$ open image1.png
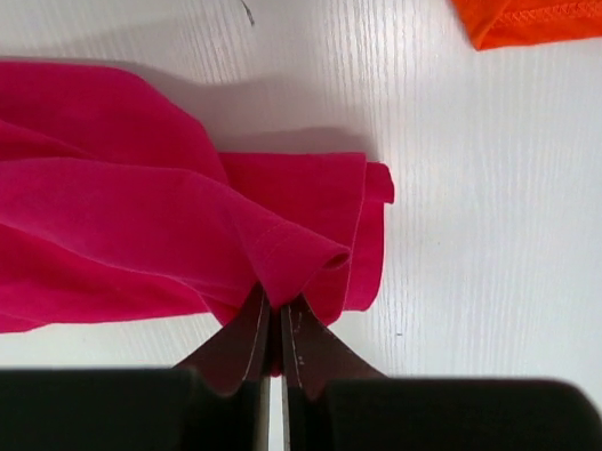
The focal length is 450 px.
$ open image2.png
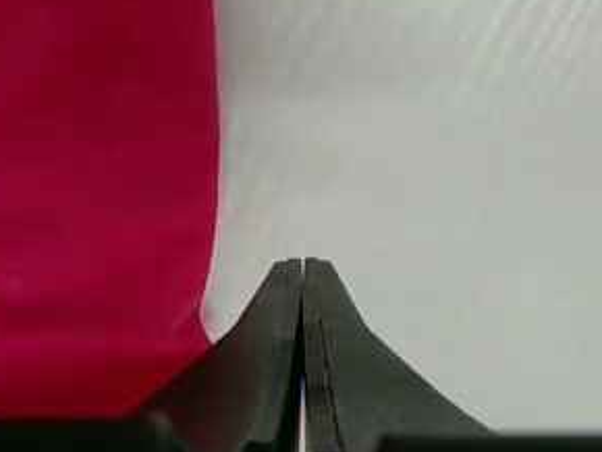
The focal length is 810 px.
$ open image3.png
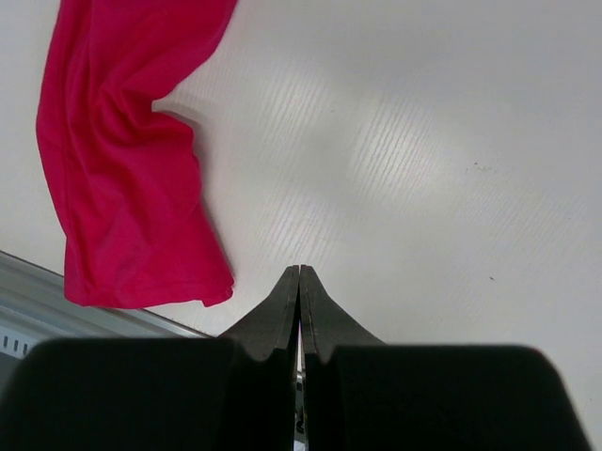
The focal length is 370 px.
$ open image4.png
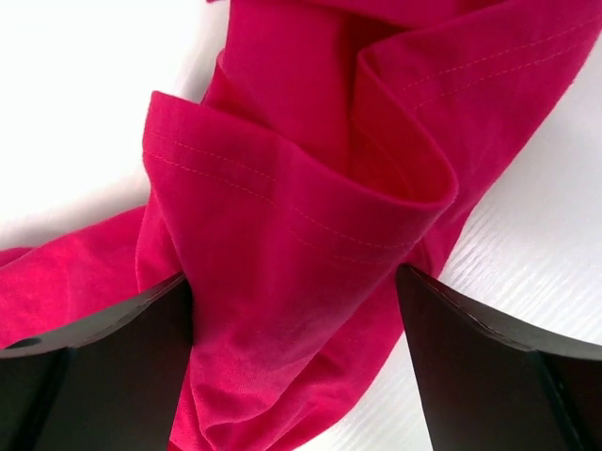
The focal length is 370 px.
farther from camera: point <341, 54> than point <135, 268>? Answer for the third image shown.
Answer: no
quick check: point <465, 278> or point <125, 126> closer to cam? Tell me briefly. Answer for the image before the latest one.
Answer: Point <125, 126>, I think.
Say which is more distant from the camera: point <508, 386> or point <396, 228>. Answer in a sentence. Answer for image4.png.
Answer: Point <396, 228> is further.
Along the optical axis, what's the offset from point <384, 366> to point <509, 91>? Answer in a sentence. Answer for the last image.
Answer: Depth difference is -0.085 m.
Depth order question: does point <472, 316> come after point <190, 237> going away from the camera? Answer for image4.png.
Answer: no
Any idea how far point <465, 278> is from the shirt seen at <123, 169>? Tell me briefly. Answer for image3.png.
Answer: Around 0.320 m, point to point.
